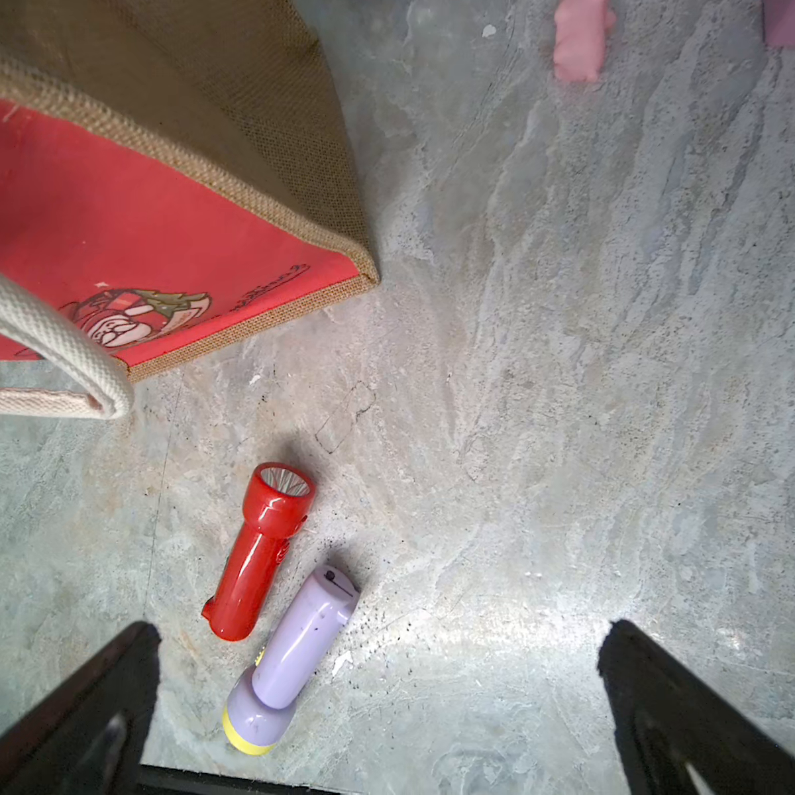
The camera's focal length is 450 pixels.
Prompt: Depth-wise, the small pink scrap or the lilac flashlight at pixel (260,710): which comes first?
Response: small pink scrap

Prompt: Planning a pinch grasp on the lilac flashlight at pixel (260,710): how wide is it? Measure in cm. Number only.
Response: 3.5

